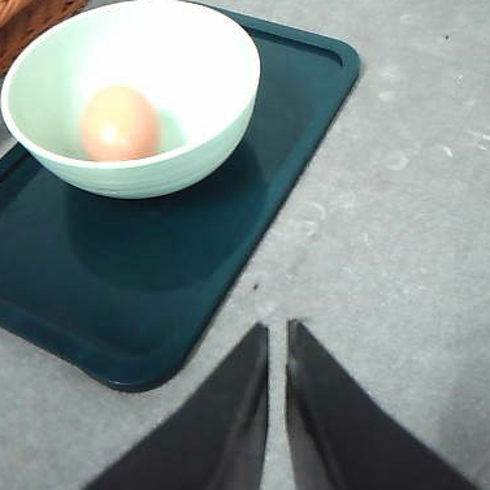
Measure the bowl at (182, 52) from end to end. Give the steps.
True span ≈ 12.3 cm
Opposite edges: (0, 98), (255, 98)
Apparent span = 255 - 0 = 255 px
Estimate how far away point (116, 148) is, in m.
0.305
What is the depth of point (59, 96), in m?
0.326
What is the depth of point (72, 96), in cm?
33.3
